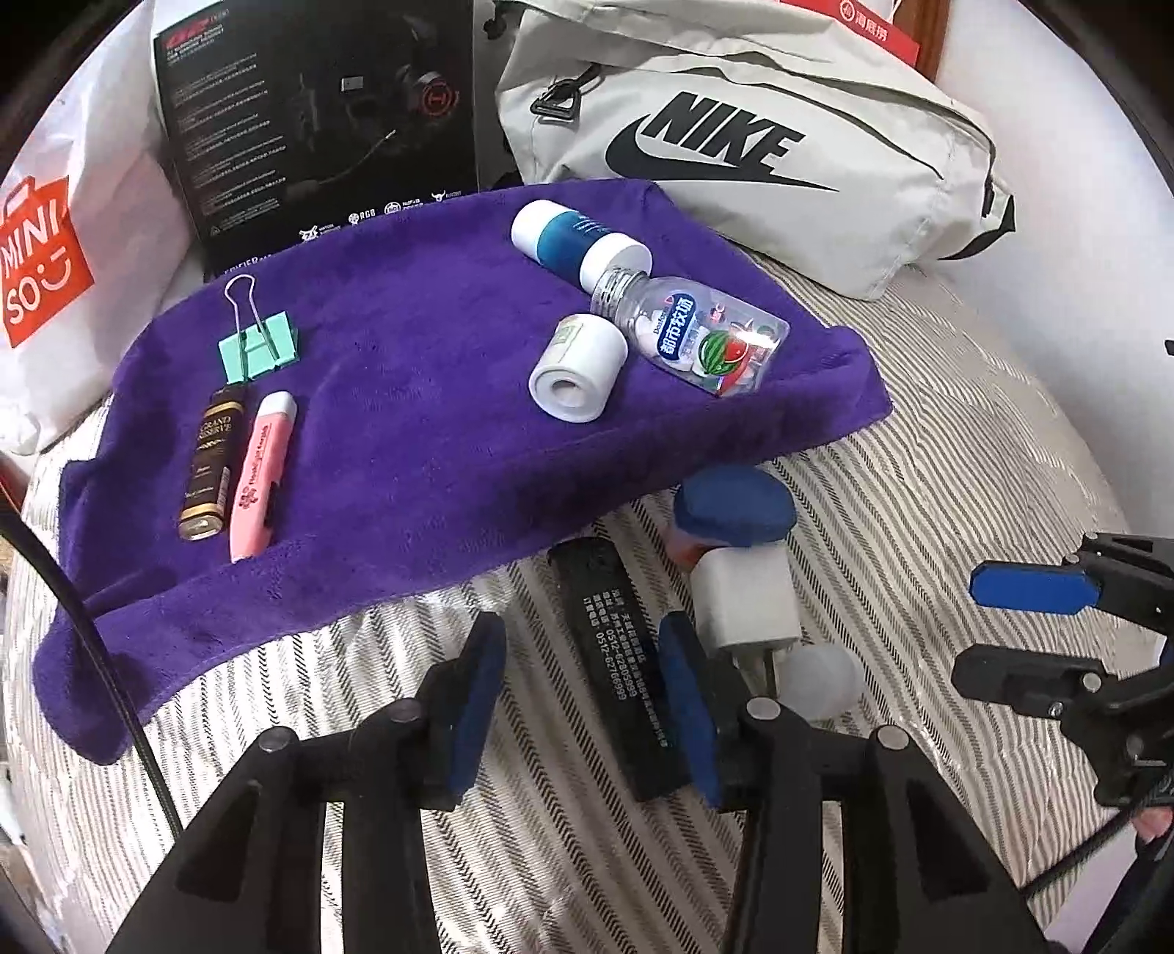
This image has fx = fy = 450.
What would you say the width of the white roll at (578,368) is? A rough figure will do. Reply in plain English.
Probably around 3 centimetres.
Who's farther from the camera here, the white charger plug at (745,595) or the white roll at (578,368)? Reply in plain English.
the white roll
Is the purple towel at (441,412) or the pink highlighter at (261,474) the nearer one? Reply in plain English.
The pink highlighter is in front.
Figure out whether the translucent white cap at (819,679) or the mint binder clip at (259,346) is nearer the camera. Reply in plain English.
The nearer one is the translucent white cap.
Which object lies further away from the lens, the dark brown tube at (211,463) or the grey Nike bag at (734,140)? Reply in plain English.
Looks like the grey Nike bag.
